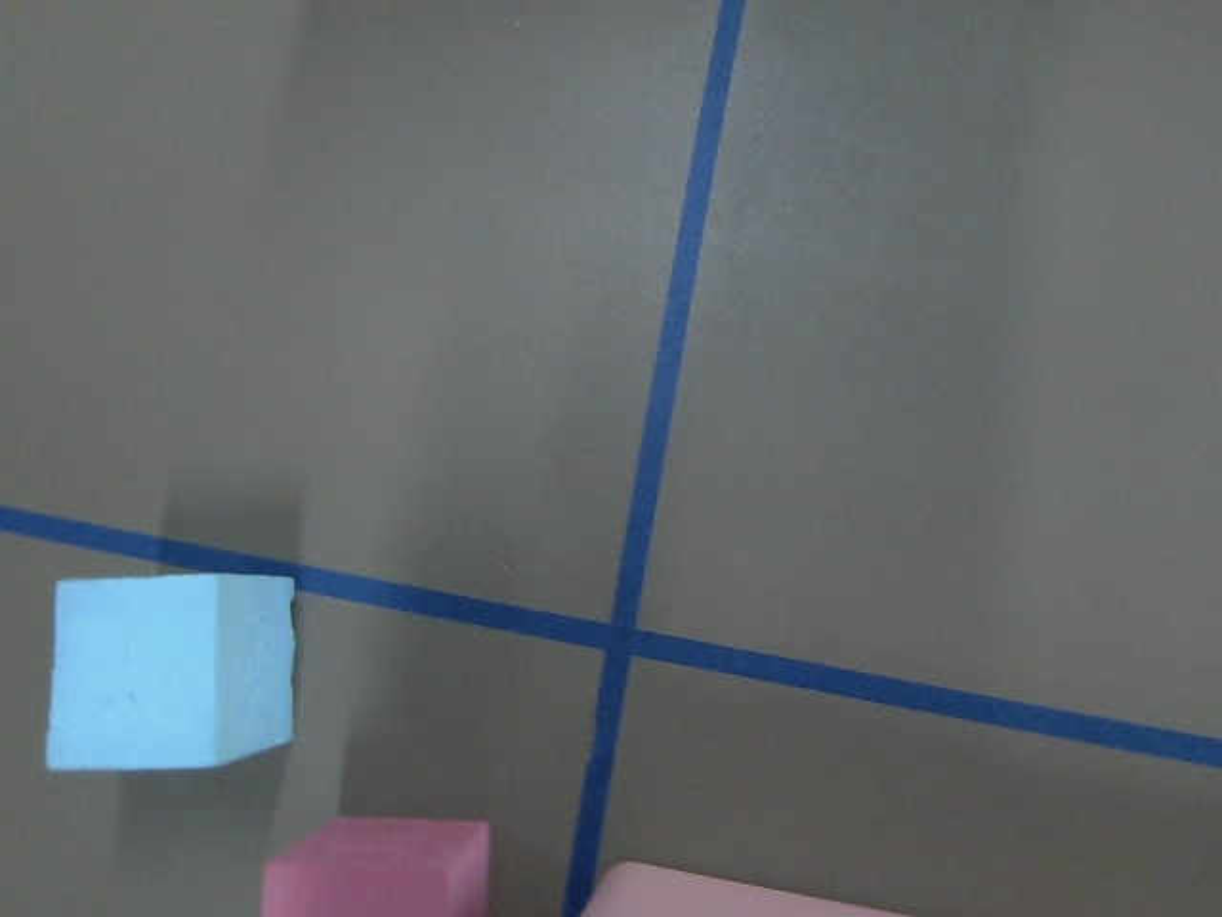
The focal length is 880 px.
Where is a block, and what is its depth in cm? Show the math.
Pixel: (172, 677)
Edge pixels: (169, 575), (169, 767)
Size in pixels = 767 − 575 = 192 px
Actual size ≈ 6.2 cm
Depth = focal length × actual size ÷ size in pixels = 880 × 6.2 ÷ 192 = 28.4 cm
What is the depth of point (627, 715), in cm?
33.1
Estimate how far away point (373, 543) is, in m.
0.349
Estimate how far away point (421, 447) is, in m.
0.353
